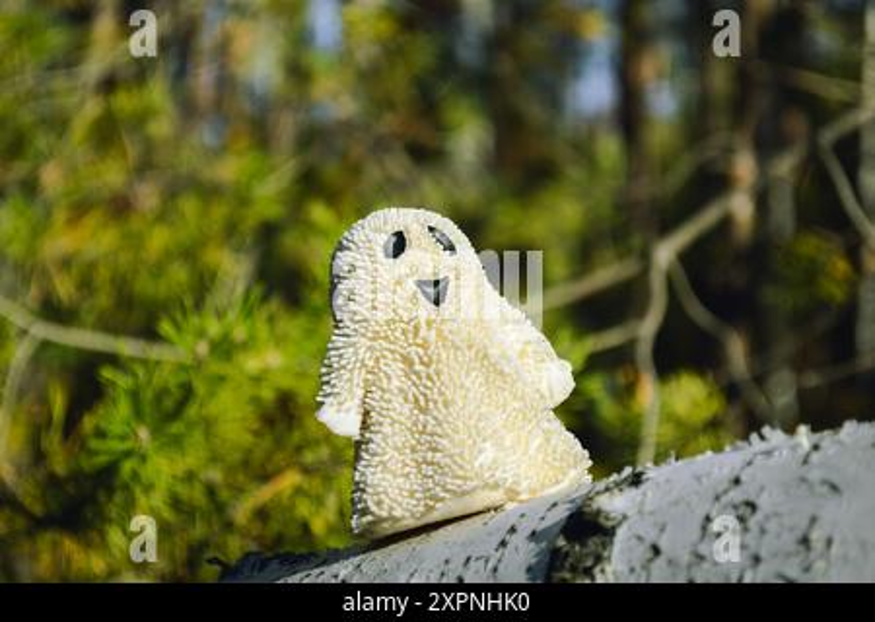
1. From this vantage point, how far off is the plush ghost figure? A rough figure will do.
756mm
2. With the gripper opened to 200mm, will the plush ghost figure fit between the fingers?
yes
